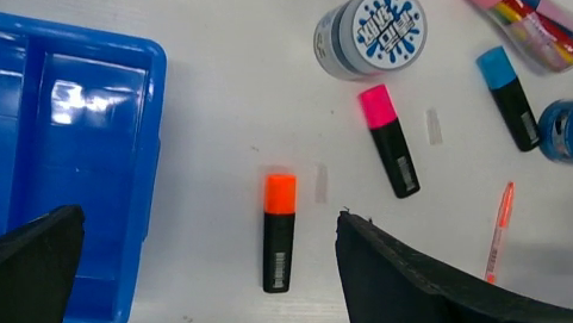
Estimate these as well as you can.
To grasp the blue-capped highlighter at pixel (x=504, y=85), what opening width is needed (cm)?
About 2.7 centimeters.

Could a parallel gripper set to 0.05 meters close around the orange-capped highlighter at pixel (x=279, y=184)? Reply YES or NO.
YES

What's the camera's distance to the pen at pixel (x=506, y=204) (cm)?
I'd say 46.2 centimeters.

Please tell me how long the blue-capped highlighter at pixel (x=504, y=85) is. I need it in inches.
4.1 inches end to end.

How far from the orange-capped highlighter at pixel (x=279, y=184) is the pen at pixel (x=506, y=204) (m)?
approx 0.243 meters

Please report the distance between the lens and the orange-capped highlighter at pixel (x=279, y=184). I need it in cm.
The orange-capped highlighter at pixel (x=279, y=184) sits about 40.1 centimeters away.

